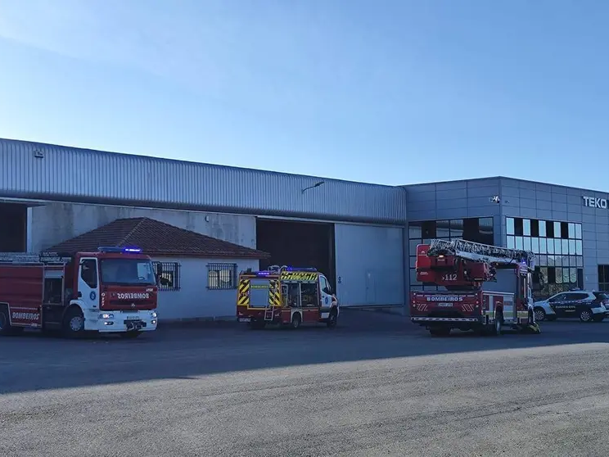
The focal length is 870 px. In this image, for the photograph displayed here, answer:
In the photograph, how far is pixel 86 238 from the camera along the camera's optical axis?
36.0m

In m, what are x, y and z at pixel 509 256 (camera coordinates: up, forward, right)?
(-1.07, 32.51, 7.76)

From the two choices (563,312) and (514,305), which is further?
(563,312)

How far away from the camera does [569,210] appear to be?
54905 mm

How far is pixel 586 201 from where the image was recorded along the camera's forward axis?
5657 centimetres

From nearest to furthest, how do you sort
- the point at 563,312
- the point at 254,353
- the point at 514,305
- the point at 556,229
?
the point at 254,353, the point at 514,305, the point at 563,312, the point at 556,229

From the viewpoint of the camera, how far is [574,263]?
5505cm

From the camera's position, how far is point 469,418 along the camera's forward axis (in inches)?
428

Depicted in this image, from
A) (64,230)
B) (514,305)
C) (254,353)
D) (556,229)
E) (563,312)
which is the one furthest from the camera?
(556,229)

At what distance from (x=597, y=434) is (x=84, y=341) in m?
18.5

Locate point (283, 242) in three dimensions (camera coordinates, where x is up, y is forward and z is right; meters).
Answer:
(-0.79, 50.51, -1.21)

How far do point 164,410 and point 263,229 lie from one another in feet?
125

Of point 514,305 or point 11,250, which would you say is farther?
point 11,250

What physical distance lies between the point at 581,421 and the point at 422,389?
3.31 m

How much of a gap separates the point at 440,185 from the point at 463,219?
2494 mm

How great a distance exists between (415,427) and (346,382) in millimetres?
4314

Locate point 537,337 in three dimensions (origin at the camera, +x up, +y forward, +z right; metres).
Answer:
(-3.61, 28.37, 7.70)

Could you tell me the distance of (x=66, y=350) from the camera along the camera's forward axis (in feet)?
71.1

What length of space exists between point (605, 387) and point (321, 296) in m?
21.4

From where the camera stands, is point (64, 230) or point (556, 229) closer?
point (64, 230)

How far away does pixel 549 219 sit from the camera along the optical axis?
52903 mm

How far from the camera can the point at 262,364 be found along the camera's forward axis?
58.5 feet

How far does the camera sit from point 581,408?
11717 millimetres
